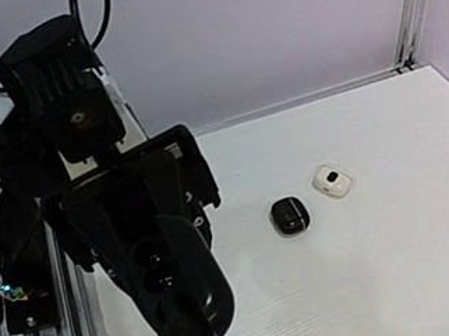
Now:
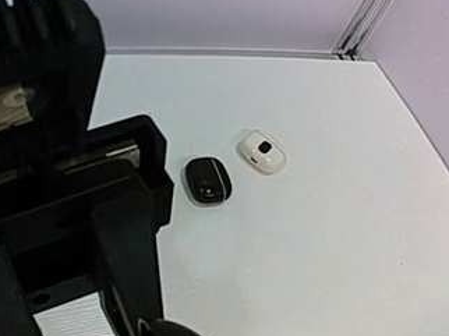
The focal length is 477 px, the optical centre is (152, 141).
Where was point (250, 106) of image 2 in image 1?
[319, 144]
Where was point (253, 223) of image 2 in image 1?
[332, 240]
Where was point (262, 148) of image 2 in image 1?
[330, 178]
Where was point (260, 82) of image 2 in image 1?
[325, 121]
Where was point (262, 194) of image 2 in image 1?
[337, 215]
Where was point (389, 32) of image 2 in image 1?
[432, 34]
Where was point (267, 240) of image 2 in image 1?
[345, 251]
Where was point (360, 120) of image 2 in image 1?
[420, 124]
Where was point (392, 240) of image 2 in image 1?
out of view
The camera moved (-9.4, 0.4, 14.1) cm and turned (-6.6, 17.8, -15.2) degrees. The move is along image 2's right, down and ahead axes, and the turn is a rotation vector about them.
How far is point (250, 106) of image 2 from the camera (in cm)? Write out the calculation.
Same point in image 1: (319, 144)
Lens distortion: too large to triangulate
Depth by eye: about 61.0 cm
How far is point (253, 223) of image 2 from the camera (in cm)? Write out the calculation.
Same point in image 1: (332, 240)
Lens distortion: too large to triangulate
Depth by eye: about 49.2 cm
